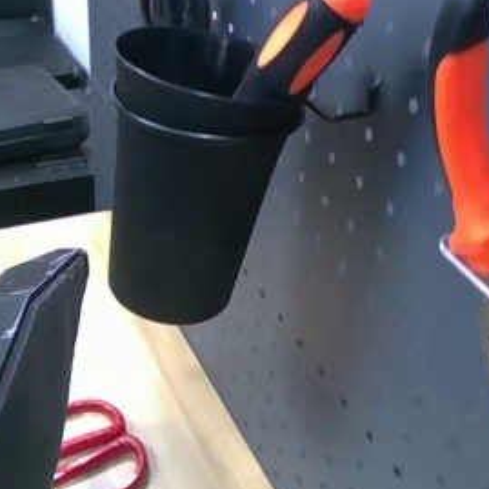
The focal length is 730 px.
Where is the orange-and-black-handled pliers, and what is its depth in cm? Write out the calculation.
Location: (329, 11)
Opposite edges: (281, 22), (331, 61)
Size in the image = √((331 − 281)² + (61 − 22)²) = 63 px
Physical size ≈ 2.3 cm
Distance from the camera = focal length × physical size / size in the image = 730 × 2.3 / 63 = 26.7 cm
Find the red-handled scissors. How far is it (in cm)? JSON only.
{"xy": [108, 444], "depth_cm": 51.2}
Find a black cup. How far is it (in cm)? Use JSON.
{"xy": [188, 189], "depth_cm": 29.1}
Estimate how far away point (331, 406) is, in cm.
39.6
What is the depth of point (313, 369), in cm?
41.0
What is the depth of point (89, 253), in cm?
69.9
